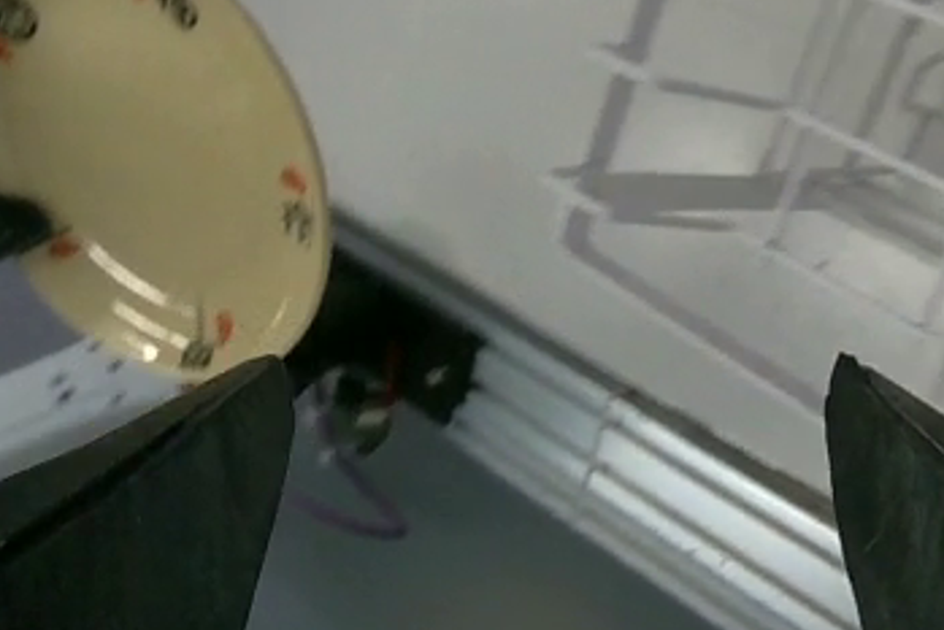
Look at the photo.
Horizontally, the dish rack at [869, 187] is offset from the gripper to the right.
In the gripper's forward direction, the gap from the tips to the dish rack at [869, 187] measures 27.0 cm.
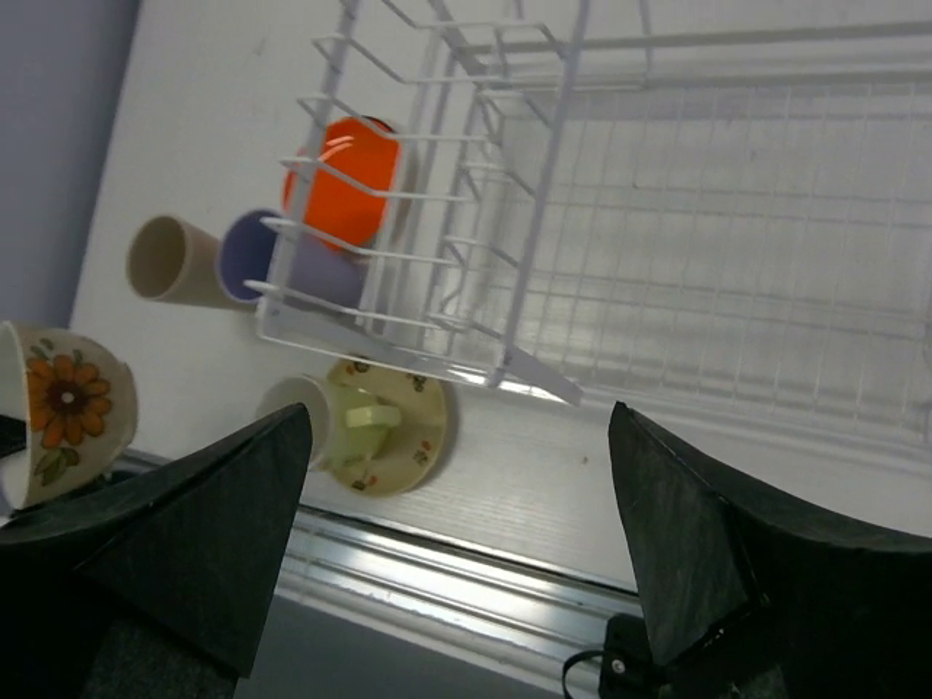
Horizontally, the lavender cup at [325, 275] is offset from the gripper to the left.
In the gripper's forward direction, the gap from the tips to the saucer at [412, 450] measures 19.8 cm.
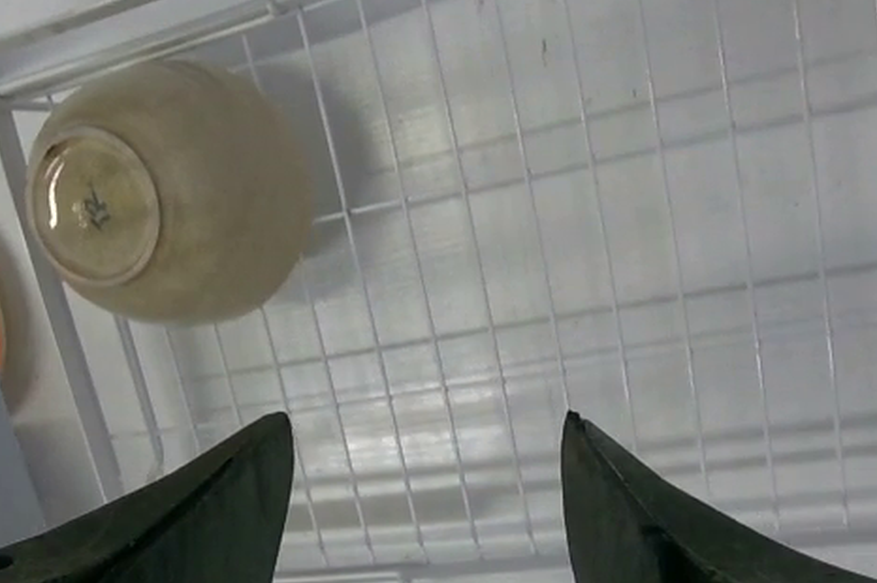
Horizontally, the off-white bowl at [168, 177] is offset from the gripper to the left.
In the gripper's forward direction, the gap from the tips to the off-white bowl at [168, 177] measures 13.5 cm.
